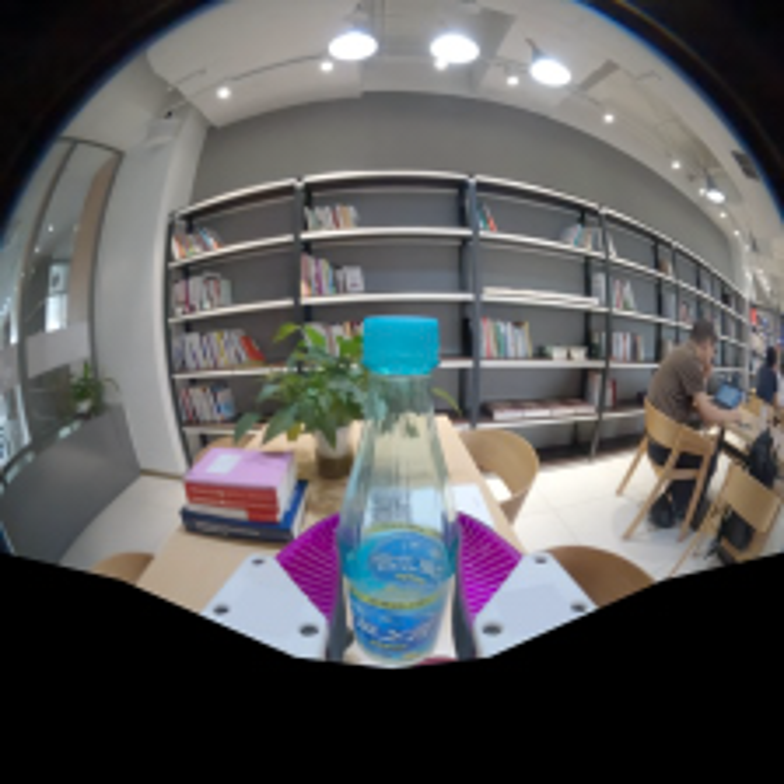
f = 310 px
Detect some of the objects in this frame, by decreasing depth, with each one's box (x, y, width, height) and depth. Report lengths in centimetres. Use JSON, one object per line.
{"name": "gray bookshelf", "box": [164, 172, 585, 286], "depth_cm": 195.4}
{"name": "red book", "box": [242, 336, 24, 24], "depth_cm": 191.5}
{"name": "wooden chair", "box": [462, 430, 77, 95], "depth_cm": 97.8}
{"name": "green potted plant", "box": [234, 322, 134, 158], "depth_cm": 58.4}
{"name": "red book", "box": [186, 448, 112, 63], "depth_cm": 47.1}
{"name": "red book", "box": [186, 504, 98, 21], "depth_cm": 46.8}
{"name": "dark blue book", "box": [182, 480, 126, 62], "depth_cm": 45.9}
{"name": "wooden chair", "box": [546, 546, 108, 60], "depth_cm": 38.1}

